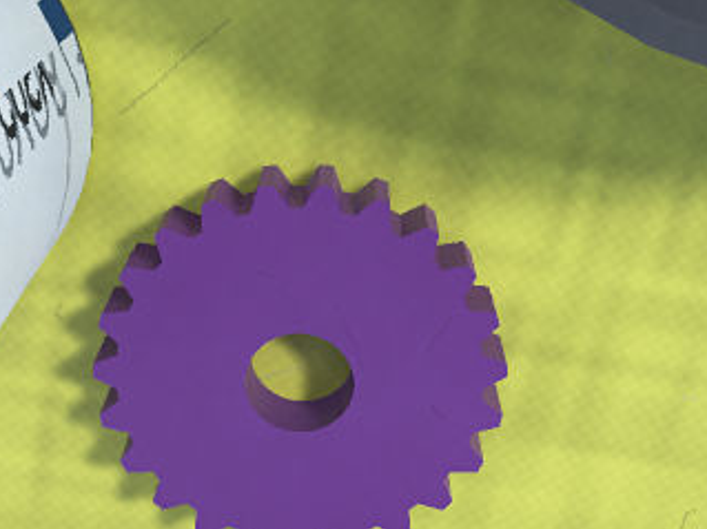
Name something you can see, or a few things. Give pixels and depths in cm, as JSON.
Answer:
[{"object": "gear", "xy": [300, 286], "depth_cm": 15.0}]

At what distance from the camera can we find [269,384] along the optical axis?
0.16 meters

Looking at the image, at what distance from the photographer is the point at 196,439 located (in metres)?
0.16

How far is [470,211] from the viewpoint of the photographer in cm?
15.6

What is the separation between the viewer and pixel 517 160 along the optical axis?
0.506 feet

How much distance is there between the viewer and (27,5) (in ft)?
0.43
